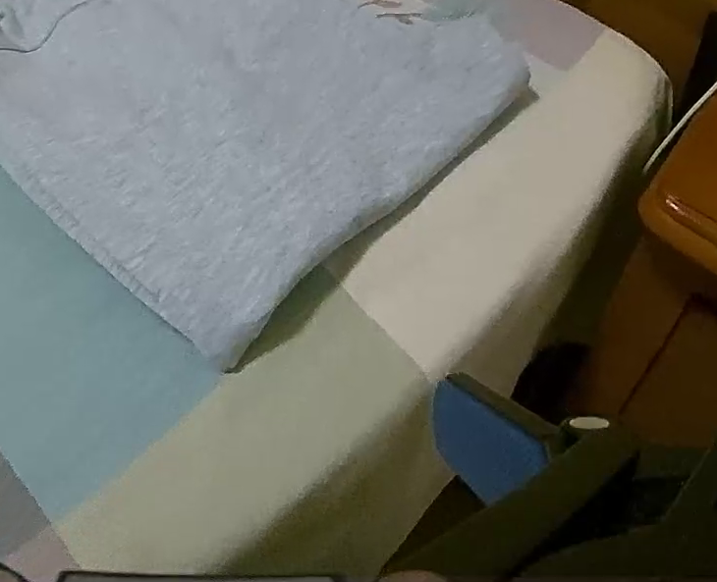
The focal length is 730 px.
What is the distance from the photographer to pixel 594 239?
0.43m

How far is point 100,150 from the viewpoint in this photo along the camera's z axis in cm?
35.1

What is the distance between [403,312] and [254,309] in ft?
0.24

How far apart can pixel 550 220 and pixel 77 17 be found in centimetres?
31.6

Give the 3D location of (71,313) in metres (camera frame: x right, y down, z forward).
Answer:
(-0.134, 0.012, 0.327)

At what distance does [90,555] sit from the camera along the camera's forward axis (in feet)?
0.86

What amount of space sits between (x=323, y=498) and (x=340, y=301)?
0.09 m

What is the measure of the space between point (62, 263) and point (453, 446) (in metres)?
0.27

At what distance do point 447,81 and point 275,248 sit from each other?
158mm

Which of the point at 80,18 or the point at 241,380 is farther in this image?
the point at 80,18

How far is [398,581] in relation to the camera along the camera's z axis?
62mm

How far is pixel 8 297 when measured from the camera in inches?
12.91

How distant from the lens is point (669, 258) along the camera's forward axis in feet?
1.33

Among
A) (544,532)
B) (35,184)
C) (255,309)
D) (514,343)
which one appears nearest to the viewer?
(544,532)

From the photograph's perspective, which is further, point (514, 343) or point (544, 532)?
point (514, 343)

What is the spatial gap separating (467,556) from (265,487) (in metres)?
0.24

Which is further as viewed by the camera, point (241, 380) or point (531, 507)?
point (241, 380)

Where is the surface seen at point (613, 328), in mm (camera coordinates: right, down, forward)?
(172, 28, 472)

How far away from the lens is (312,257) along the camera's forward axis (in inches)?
12.79

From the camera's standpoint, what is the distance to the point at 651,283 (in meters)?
0.43

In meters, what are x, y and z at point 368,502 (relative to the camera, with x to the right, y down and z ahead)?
(0.007, 0.098, 0.334)

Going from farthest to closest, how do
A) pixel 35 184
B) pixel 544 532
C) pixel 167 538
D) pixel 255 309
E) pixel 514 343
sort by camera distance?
pixel 514 343
pixel 35 184
pixel 255 309
pixel 167 538
pixel 544 532

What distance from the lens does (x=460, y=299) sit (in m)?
0.35
